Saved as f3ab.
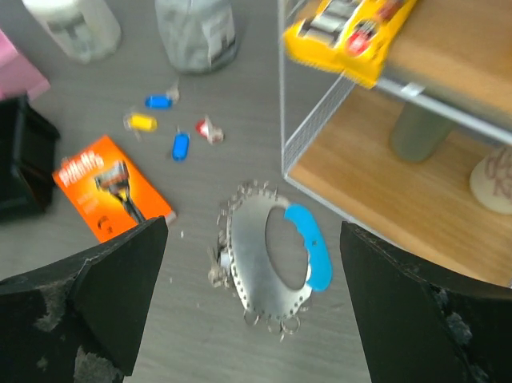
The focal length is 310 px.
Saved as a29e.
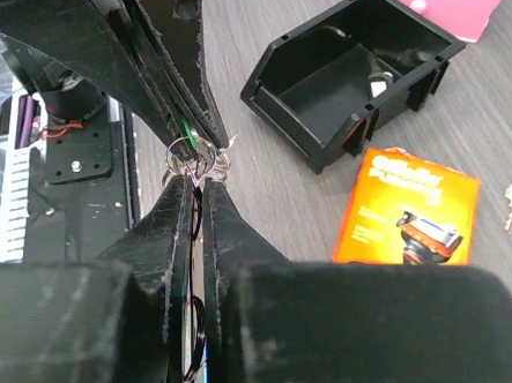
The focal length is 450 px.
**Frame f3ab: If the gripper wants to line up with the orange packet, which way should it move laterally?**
left

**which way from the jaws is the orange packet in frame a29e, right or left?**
right

